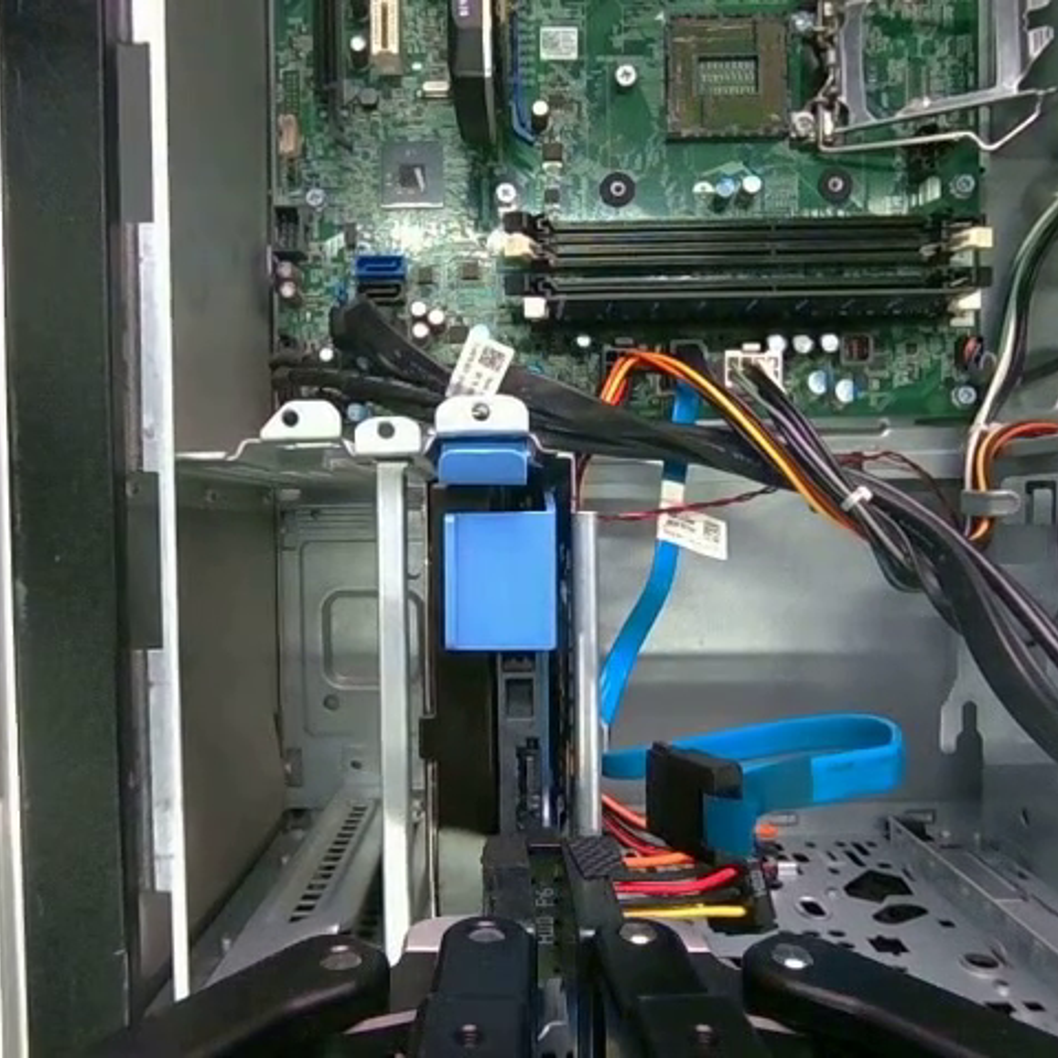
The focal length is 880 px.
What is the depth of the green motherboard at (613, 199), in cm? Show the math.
Real span ≈ 24.5 cm
Opposite edges: (275, 185), (980, 215)
Span in the image = √((980 − 275)² + (215 − 185)²) = 706 px
Distance = focal length × real span ÷ span in the image = 880 × 24.5 ÷ 706 = 30.5 cm
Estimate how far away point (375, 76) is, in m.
0.305
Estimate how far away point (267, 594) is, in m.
0.304
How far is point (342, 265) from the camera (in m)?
0.306
